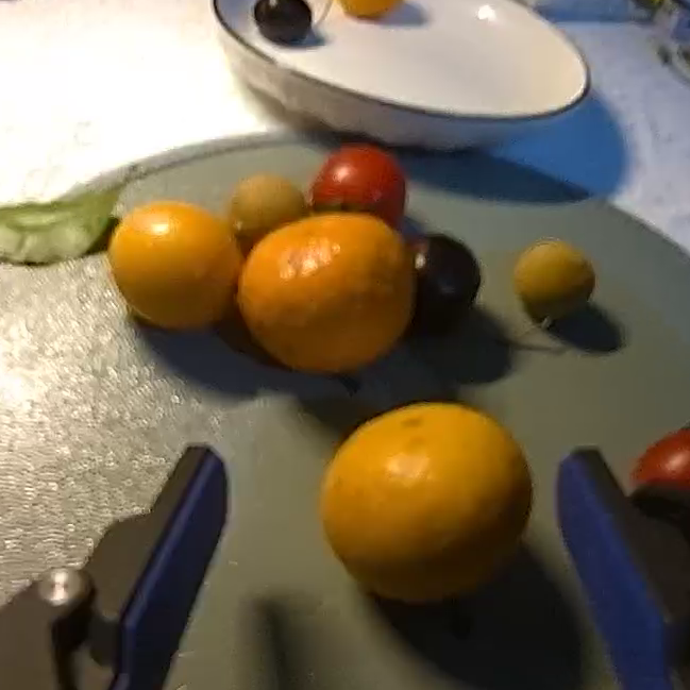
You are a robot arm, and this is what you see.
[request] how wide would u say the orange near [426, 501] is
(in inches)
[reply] 1.6 inches
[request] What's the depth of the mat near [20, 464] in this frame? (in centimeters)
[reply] 13.2 centimeters
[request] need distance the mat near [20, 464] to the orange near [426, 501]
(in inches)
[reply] 3.8 inches
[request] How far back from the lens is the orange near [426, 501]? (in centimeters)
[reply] 11.1 centimeters
